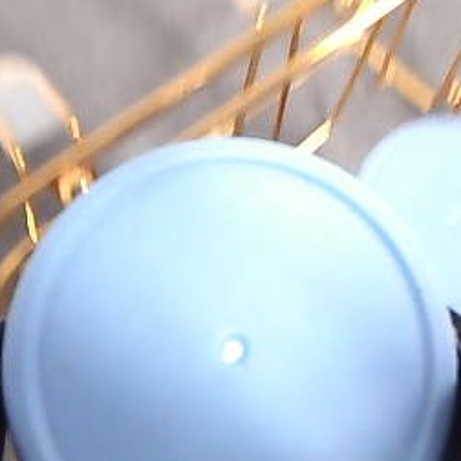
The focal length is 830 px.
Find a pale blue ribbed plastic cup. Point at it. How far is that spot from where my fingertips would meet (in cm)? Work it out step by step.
Where the fingertips would meet: at (226, 337), depth ≈ 12.3 cm
Pale blue ribbed plastic cup: at (229, 346), depth ≈ 10.5 cm
Forward = object depth − fingertip depth = 10.5 − 12.3 = -1.8 cm
Right of the fingertips ≈ 0.0 cm
Down from the fingertips ≈ -0.3 cm
Straight-line distance = √(forward² + right² + down²) = √((-1.8)² + 0.0² + (-0.3)²) = 1.8 cm
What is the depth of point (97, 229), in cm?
10.8
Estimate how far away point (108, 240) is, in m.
0.107
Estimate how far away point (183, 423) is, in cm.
10.0
